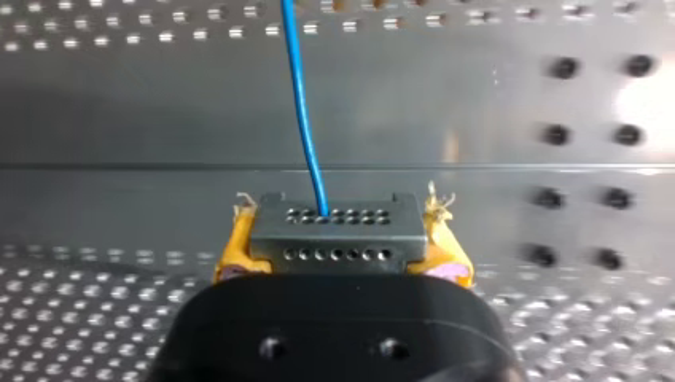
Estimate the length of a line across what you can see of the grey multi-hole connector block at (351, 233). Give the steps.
Real size ≈ 4.3 cm
Edge pixels: (252, 232), (425, 234)
Apparent size = √((425 − 252)² + (234 − 232)²) = 173 px
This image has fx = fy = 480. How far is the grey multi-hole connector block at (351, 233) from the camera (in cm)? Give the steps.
Depth = focal length × real size / apparent size = 480 × 4.3 / 173 = 11.9 cm
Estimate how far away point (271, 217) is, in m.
0.12
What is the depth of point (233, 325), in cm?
7.6
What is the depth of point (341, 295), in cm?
8.2
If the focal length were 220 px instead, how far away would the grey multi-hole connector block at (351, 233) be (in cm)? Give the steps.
Depth = focal length × real size / apparent size = 220 × 4.3 / 173 = 5.5 cm
